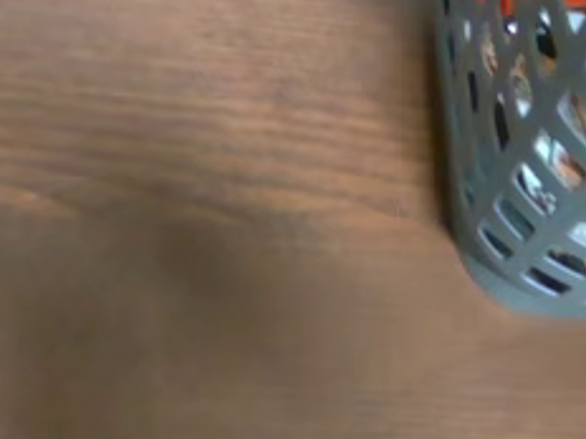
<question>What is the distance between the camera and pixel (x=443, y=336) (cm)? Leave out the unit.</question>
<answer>37.7</answer>
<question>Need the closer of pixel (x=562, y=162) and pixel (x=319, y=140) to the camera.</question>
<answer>pixel (x=562, y=162)</answer>
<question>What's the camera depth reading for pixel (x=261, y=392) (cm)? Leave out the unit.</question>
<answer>34.9</answer>
